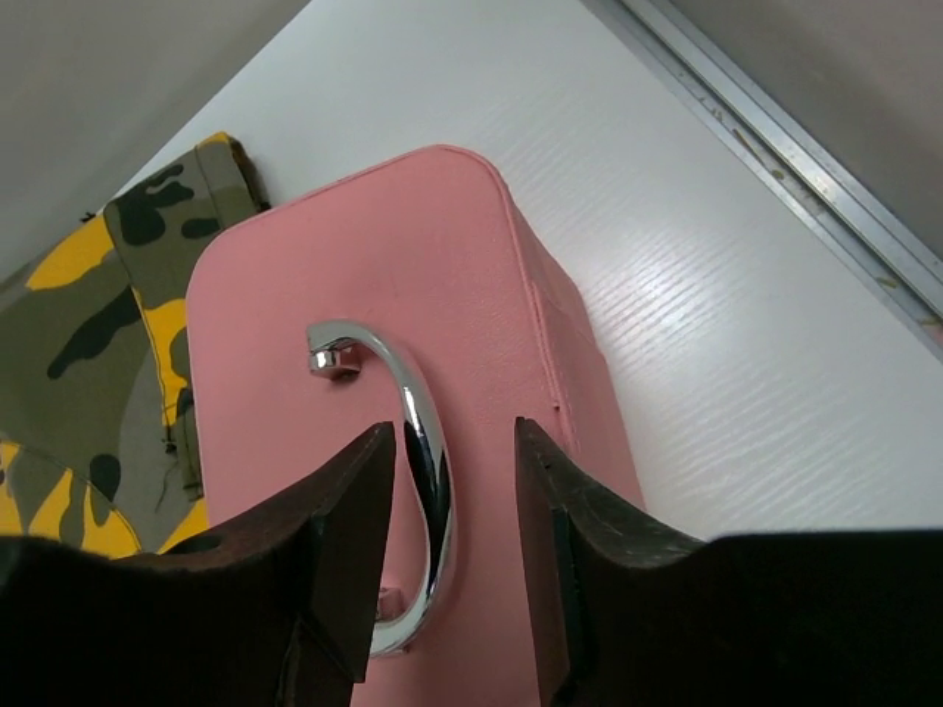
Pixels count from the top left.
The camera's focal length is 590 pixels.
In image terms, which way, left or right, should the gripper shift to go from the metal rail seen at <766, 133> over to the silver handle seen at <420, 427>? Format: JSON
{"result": "left"}
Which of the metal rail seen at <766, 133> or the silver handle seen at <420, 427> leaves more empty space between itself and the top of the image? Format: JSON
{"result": "the silver handle"}
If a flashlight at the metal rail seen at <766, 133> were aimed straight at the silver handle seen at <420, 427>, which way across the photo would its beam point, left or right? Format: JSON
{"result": "left"}
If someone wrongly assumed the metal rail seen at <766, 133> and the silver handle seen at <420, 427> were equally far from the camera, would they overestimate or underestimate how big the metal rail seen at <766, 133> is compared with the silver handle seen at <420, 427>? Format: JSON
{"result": "underestimate"}
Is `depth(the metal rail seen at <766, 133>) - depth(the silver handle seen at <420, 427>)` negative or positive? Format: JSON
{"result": "positive"}
